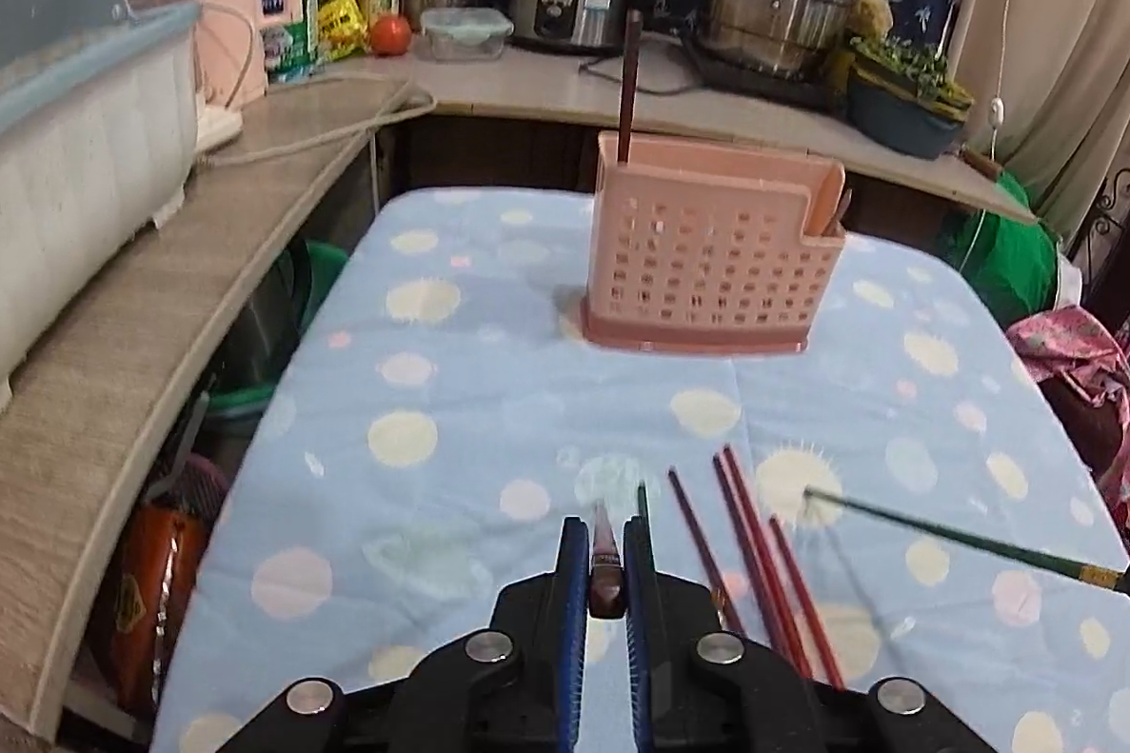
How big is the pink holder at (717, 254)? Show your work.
Actual size ≈ 16.1 cm
Edge pixels: (705, 353), (725, 145)
Apparent size = √((725 − 705)² + (353 − 145)²) = 209 px
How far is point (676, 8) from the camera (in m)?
1.150
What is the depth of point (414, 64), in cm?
82.9
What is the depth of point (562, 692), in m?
0.069
